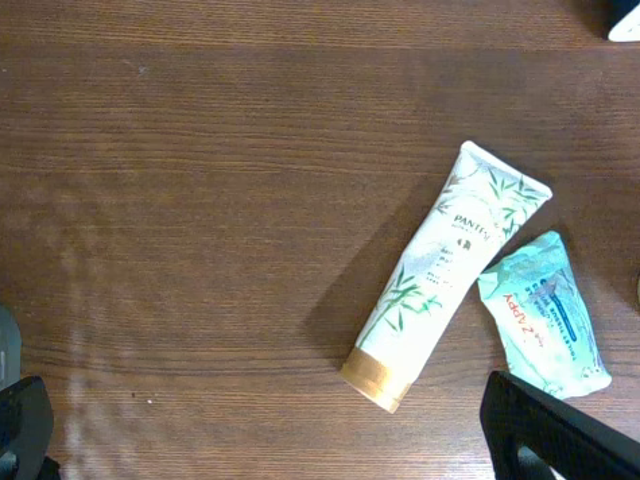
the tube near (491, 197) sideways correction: 17cm right
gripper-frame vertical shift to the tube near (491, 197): 4cm down
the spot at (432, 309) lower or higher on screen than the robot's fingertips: higher
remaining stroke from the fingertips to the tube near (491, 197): 24cm
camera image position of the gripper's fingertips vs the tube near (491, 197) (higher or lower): lower
